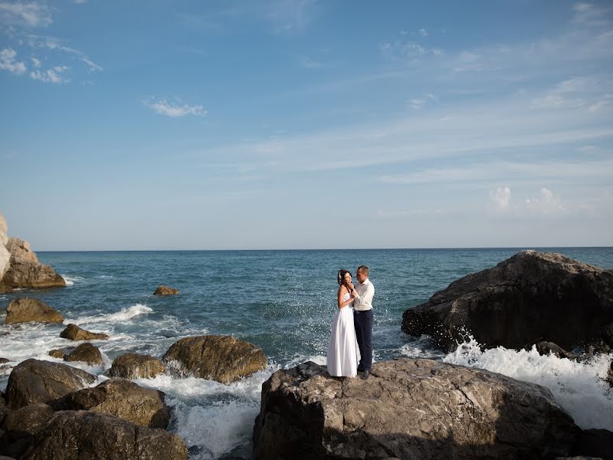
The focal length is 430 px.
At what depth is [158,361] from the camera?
1479cm

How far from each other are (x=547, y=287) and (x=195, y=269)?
5800 centimetres

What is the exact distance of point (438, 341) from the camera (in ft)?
59.1

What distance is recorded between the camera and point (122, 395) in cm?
1055

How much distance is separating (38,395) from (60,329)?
1252 centimetres

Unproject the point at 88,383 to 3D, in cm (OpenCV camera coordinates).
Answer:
(-644, 455, 1287)

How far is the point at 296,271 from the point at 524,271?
47272 millimetres

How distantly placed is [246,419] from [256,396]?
6.07 ft

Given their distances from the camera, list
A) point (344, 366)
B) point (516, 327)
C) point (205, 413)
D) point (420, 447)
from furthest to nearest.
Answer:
point (516, 327) > point (205, 413) > point (344, 366) > point (420, 447)

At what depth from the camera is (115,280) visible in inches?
1960

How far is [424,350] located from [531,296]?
15.2ft

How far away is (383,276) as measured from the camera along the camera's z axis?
4762 centimetres

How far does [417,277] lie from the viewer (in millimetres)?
44980

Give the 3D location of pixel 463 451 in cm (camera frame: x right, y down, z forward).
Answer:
(285, 403, 783)

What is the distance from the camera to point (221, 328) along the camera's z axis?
2269cm

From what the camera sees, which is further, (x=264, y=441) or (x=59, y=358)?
(x=59, y=358)

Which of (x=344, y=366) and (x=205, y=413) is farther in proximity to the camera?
(x=205, y=413)

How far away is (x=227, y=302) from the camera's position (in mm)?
31195

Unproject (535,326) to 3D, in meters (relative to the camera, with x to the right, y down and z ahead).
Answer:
(8.53, 3.59, 15.93)

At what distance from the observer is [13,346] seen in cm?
1842

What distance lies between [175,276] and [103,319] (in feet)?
94.0

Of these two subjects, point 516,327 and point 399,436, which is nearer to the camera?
point 399,436

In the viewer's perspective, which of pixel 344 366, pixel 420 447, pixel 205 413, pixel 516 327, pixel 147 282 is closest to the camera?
pixel 420 447
